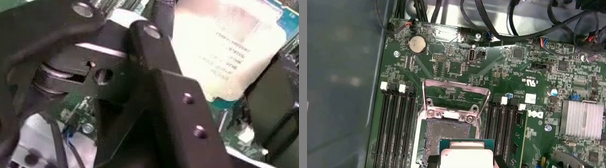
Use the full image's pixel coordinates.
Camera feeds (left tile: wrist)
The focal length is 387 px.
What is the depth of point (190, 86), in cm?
9.0
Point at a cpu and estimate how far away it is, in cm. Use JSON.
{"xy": [224, 36], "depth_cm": 14.2}
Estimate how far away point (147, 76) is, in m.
0.090
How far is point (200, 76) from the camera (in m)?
0.152
